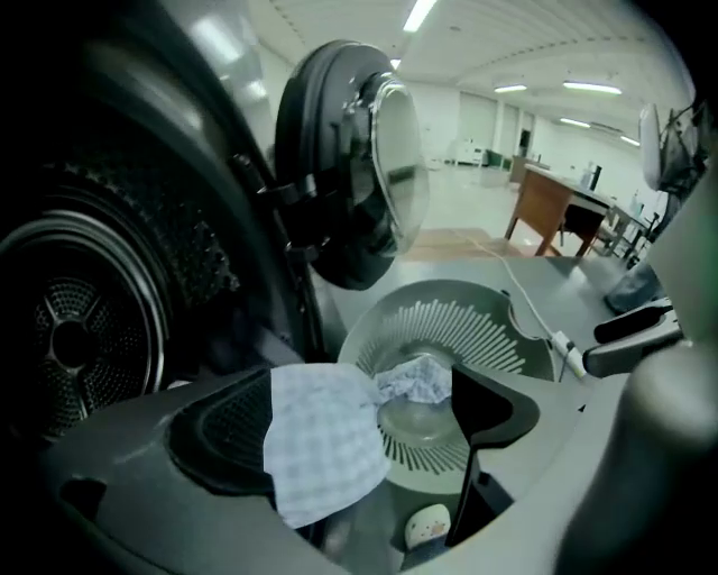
Prompt: camera distance: the surface at x=370, y=151 less than the surface at x=503, y=340?
Response: yes

Prompt: camera distance: the surface at x=407, y=298 less than the surface at x=279, y=301?
Response: no

Prompt: camera distance: the surface at x=236, y=357 less than the surface at x=265, y=252?
Response: no

Prompt: Range to the surface at x=305, y=191?
Response: roughly 14.9 centimetres

Prompt: Estimate, in the real 3D scene, the distance from the surface at x=305, y=191 to the surface at x=279, y=301.
Response: roughly 12.3 centimetres

Prompt: I want to know how far the surface at x=236, y=357 is from the surface at x=370, y=151.
Response: roughly 29.2 centimetres

Prompt: Tell me the distance between the surface at x=407, y=298 and the surface at x=265, y=252.
Response: roughly 26.7 centimetres

